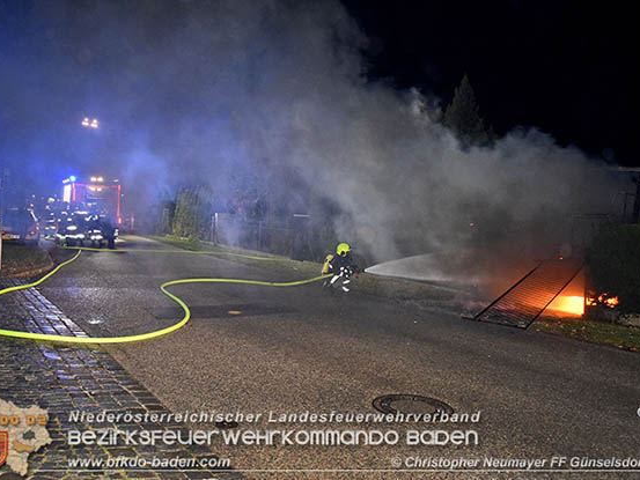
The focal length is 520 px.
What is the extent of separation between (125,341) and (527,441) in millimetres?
5007

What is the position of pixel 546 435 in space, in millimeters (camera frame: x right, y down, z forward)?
(1936, 1670, 4502)

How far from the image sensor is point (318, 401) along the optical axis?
4.95 m

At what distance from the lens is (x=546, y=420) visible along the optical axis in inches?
191

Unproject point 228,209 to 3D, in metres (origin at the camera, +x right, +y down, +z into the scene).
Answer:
(-4.70, -1.55, 26.78)

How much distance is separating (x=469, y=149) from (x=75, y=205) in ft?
64.7

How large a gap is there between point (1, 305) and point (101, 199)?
20.0 metres

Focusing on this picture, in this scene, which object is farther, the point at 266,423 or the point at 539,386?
the point at 539,386

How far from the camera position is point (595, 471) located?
12.8ft

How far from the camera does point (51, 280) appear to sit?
12.2 metres

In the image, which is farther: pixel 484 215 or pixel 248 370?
pixel 484 215

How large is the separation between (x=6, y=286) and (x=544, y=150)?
1266cm

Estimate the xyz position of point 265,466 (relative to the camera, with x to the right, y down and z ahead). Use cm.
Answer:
(-38, 159, 367)

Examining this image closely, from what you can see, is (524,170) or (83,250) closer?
(524,170)

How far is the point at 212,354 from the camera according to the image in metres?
6.46

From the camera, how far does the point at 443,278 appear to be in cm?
1615

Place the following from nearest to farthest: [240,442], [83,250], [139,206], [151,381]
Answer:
1. [240,442]
2. [151,381]
3. [83,250]
4. [139,206]

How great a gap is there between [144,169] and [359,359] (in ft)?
54.0

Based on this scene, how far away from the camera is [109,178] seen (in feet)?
91.2

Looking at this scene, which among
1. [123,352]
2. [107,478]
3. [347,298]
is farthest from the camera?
[347,298]

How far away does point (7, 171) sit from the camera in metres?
14.2

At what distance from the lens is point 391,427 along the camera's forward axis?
14.7 ft

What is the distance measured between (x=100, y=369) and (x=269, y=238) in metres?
17.9
